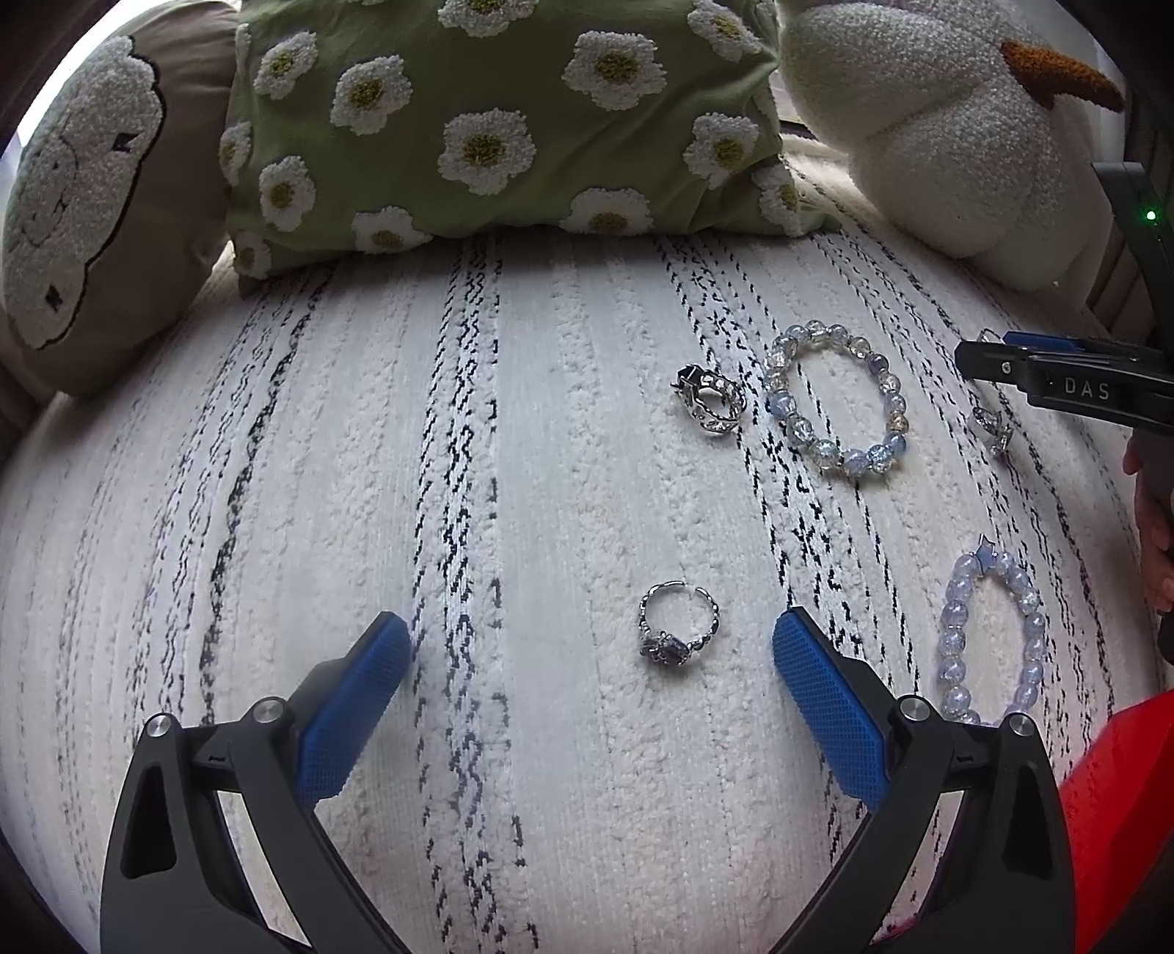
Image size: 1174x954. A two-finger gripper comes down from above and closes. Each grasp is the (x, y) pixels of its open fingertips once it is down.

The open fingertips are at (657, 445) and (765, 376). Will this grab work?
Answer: No

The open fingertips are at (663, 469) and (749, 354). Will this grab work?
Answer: Yes

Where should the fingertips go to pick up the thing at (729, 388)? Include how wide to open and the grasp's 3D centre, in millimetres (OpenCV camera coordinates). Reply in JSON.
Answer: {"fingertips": [[683, 452], [726, 362]], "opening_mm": 48, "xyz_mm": [42, -30, 151]}

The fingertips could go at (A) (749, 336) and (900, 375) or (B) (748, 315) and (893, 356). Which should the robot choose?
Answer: A

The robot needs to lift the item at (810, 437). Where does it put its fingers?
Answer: [[745, 341], [925, 456]]

